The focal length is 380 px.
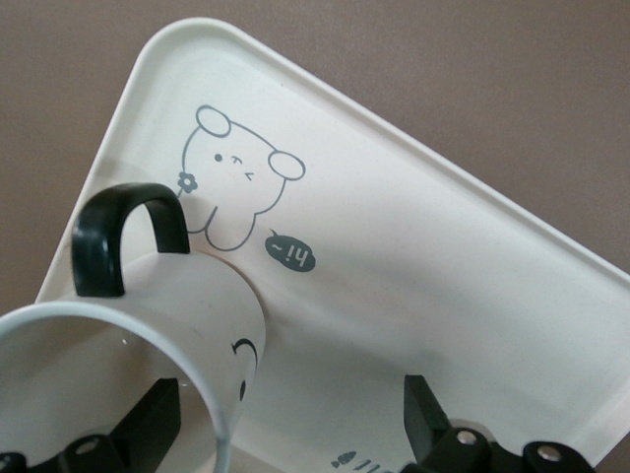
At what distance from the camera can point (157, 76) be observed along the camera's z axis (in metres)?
0.180

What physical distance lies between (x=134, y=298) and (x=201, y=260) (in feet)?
0.184

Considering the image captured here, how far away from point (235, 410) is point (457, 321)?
0.123 meters

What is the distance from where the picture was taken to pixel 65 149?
0.195 metres

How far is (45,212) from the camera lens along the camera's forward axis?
0.668 feet

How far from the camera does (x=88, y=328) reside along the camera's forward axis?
0.175m

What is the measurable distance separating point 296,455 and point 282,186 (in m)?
0.160

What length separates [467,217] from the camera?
7.49 inches

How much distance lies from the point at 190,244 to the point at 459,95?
0.504 feet

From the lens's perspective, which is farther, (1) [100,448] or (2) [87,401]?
(2) [87,401]

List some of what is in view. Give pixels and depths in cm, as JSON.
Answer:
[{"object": "tray", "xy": [472, 267], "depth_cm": 19.6}, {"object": "cup", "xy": [148, 365], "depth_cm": 21.3}]

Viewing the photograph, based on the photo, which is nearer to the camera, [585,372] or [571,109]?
[571,109]

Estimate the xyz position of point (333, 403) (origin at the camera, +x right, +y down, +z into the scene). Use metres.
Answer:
(0.008, 0.094, 0.218)

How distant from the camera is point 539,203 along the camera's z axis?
0.189 metres

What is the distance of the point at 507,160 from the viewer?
185mm

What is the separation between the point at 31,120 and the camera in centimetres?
19.3

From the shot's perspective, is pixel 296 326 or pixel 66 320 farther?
pixel 296 326

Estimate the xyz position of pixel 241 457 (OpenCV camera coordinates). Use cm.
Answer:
(-4.6, 13.1, 22.9)
